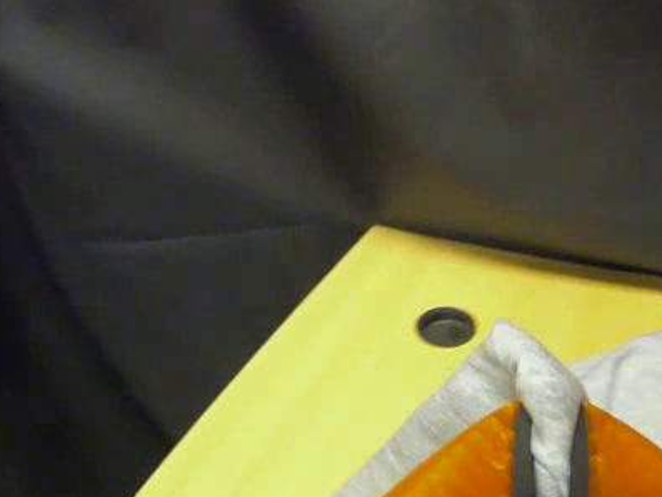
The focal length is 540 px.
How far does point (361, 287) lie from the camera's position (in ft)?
1.661

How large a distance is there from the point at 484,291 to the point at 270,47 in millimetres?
314

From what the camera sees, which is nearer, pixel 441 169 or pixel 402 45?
pixel 402 45

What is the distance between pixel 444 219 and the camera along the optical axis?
51.1 cm

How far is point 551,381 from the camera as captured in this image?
0.447 feet

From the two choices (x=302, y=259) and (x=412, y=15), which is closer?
(x=412, y=15)

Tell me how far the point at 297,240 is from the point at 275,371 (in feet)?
0.642

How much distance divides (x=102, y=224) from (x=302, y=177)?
25.5 cm

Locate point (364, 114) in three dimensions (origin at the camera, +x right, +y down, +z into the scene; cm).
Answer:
(2.6, -13.2, 45.9)

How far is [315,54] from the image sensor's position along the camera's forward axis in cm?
43.2

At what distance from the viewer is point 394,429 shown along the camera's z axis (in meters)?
0.365

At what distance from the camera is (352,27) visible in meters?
0.402

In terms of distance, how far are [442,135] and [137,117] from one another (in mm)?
308

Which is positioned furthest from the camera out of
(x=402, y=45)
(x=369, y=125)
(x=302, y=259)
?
(x=302, y=259)

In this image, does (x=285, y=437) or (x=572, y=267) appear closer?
(x=285, y=437)

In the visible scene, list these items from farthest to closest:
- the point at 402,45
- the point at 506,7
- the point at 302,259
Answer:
the point at 302,259 > the point at 402,45 > the point at 506,7

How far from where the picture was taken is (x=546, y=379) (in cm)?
13.7

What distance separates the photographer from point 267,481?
341 millimetres

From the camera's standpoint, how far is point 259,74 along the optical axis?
464mm

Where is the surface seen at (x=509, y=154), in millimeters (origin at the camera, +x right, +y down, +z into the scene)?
(150, -91, 428)

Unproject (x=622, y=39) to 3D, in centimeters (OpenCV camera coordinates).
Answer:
(20.3, -17.5, 31.6)

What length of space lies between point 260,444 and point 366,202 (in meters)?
0.288

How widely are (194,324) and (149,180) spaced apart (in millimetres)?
217
